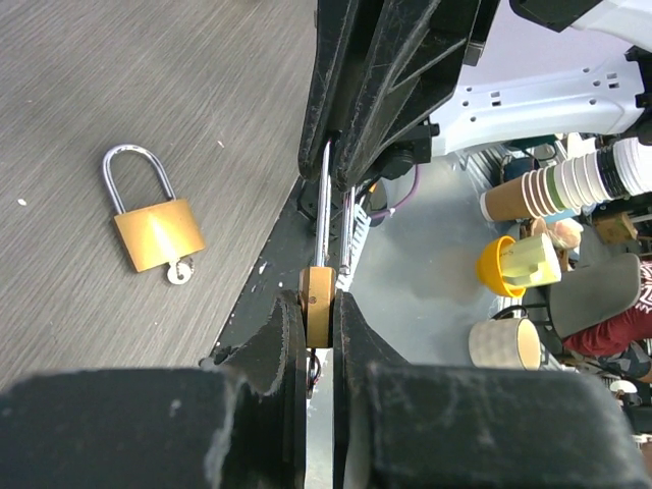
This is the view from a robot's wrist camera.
Can you tell how far the smaller long-shackled brass padlock at [159, 233] is from the camera?
(A) 0.340 metres
(B) 0.622 metres

(A) 0.340 metres

wondering how long the smaller long-shackled brass padlock at [159, 233] is
(A) 0.072 metres
(B) 0.039 metres
(C) 0.131 metres
(D) 0.238 metres

(C) 0.131 metres

What's the minimum gripper opening that fits around the smaller long-shackled brass padlock at [159, 233]?
(A) 0.034 metres
(B) 0.063 metres
(C) 0.018 metres

(B) 0.063 metres

